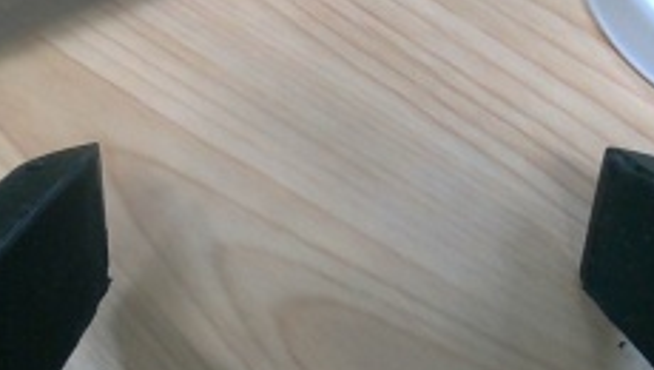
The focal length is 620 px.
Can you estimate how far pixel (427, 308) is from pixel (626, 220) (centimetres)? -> 3.4 centimetres
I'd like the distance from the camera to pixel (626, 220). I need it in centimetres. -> 8.4 centimetres
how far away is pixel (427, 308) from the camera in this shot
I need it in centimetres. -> 10.4 centimetres
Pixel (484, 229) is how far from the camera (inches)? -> 4.3 inches
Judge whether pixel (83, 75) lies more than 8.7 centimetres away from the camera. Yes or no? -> yes
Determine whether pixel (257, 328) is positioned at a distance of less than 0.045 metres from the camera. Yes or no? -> no
